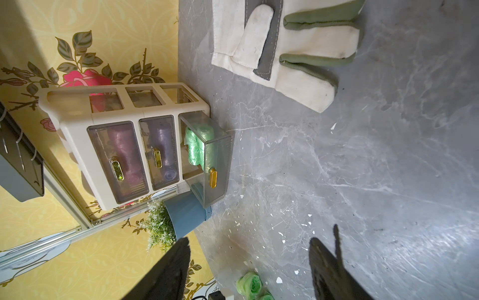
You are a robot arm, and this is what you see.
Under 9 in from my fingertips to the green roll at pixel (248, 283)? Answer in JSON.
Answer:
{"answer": false}
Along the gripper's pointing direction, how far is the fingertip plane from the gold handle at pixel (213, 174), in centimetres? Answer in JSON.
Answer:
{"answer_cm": 23.1}
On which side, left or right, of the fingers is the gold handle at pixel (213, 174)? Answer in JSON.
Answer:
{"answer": "left"}
